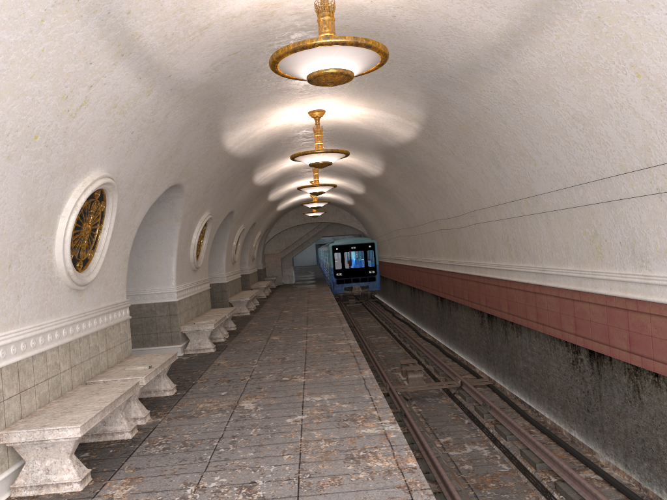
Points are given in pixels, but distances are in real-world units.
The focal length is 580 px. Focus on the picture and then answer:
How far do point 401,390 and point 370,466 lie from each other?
19.7 feet

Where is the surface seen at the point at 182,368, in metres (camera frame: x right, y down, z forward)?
(-2.36, 1.85, 9.00)

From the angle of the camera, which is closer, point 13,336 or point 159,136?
point 13,336

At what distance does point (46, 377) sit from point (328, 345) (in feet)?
18.4

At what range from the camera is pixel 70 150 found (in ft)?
16.4

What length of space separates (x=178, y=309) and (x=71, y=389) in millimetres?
4654

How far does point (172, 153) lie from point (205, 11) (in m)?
2.96

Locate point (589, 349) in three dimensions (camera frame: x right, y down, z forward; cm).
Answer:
(308, 120, 695)

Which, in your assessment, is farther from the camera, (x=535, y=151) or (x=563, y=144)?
(x=535, y=151)

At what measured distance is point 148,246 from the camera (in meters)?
10.2

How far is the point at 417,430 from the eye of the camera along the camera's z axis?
7.67 meters

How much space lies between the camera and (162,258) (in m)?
10.2

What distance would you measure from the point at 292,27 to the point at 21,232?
10.7ft

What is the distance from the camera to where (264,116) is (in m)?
9.11

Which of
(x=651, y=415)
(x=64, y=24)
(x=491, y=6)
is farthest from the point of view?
(x=651, y=415)

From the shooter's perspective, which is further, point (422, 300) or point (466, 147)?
point (422, 300)

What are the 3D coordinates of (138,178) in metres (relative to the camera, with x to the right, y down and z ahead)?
(-2.35, -0.87, 6.96)

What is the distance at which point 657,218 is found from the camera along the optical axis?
16.8 feet

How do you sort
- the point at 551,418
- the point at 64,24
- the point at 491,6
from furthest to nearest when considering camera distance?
the point at 551,418 → the point at 491,6 → the point at 64,24

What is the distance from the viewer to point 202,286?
1274 cm

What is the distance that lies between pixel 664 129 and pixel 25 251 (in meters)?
5.27

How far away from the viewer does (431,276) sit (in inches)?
605

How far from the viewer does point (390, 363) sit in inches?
542
